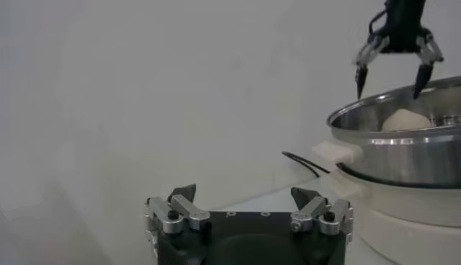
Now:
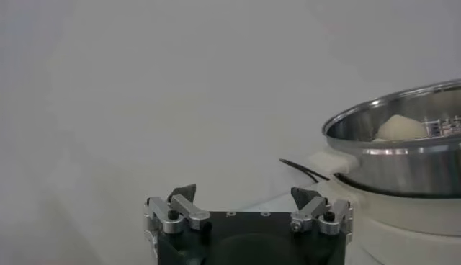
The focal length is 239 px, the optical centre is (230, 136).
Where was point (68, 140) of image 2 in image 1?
[74, 126]
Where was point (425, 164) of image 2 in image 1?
[429, 154]
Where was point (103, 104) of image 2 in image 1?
[109, 91]
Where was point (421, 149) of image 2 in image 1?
[427, 139]
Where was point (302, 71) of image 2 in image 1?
[308, 65]
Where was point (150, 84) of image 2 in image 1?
[157, 73]
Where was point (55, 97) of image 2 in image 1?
[63, 82]
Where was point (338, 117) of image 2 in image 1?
[344, 109]
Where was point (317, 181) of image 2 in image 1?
[318, 176]
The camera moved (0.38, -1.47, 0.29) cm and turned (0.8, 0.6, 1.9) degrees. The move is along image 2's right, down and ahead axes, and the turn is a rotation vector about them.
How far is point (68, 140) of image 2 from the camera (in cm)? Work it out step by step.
Match in image 1: (74, 126)
Lens distortion: small
Corrected for the turn = (74, 126) rotated by (-0.8, -0.6, -1.9) degrees = (70, 135)
Parallax in y = 135 - 140 = -5 px, too small to triangulate
Depth by eye ≈ 58.5 cm
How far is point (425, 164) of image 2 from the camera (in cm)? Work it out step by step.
Match in image 1: (429, 154)
Lens distortion: small
Corrected for the turn = (429, 154) rotated by (-0.8, -0.6, -1.9) degrees = (426, 151)
Parallax in y = 151 - 164 = -13 px
Pixels from centre = 151 - 136 = 15 px
Depth = (focal length · move down - pixels from centre · move ahead) / parallax = (239 · (-1.47) - 15 · 0.29) / (-13) = (-351.33 - 4.35) / (-13) = -355.68 / (-13) = 27.4 cm
